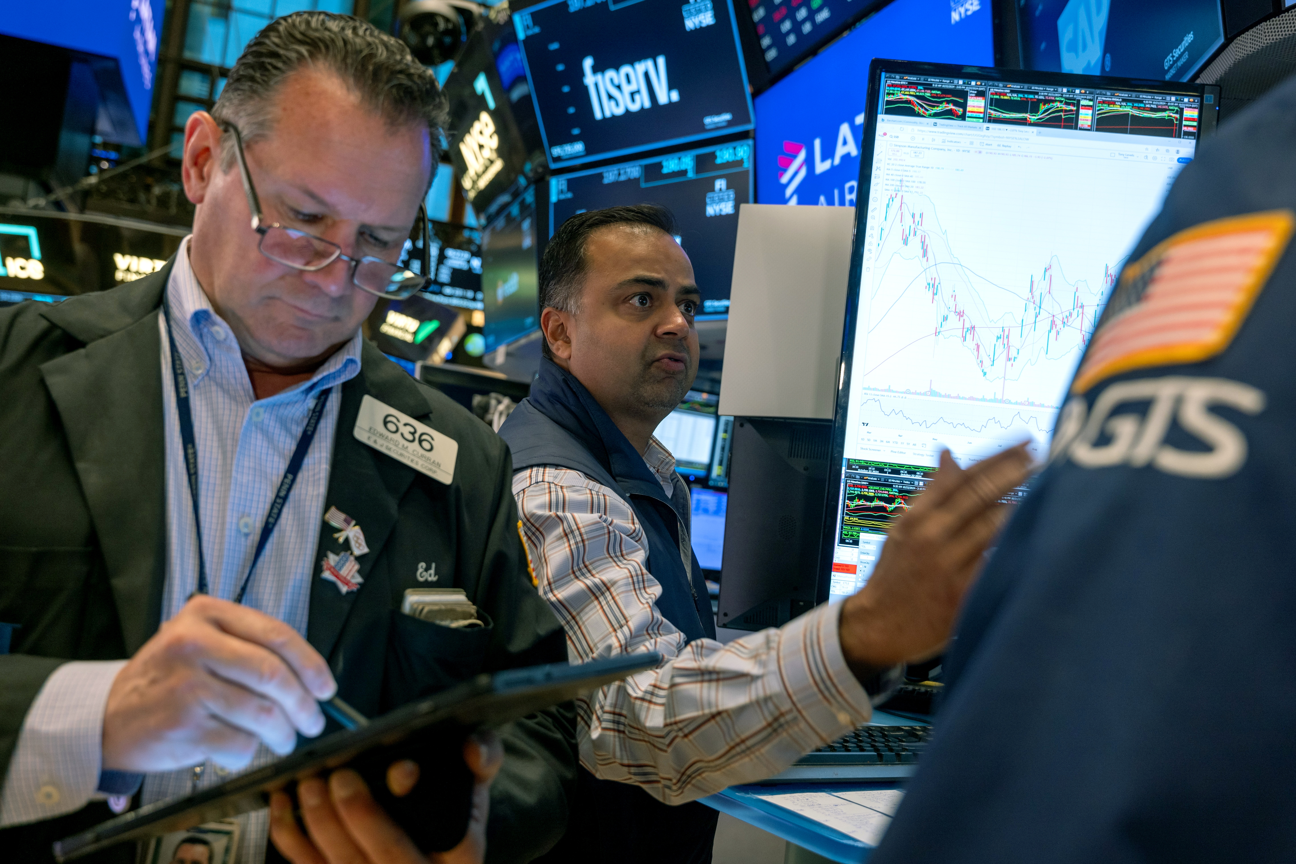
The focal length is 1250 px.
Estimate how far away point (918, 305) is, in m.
1.224
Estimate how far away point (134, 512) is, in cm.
86.6
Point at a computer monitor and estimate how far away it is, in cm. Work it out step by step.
Position in the image: (981, 270)
Opposite edges: (822, 596), (1082, 79)
Span in the image = sqrt((1082 - 822)^2 + (596 - 79)^2) = 579 px
True span ≈ 56.2 cm
Depth = focal length * true span / span in the image = 1250 * 56.2 / 579 = 121.3 cm
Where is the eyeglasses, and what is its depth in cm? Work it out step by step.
Position in the image: (329, 253)
Opposite edges: (249, 209), (425, 286)
Span in the image = sqrt((425 - 249)^2 + (286 - 209)^2) = 192 px
True span ≈ 14.8 cm
Depth = focal length * true span / span in the image = 1250 * 14.8 / 192 = 96.4 cm
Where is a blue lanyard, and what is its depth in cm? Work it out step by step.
Position in the image: (193, 461)
Opposite edges: (165, 293), (250, 580)
Span in the image = sqrt((250 - 165)^2 + (580 - 293)^2) = 299 px
True span ≈ 22.4 cm
Depth = focal length * true span / span in the image = 1250 * 22.4 / 299 = 93.6 cm
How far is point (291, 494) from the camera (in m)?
0.953
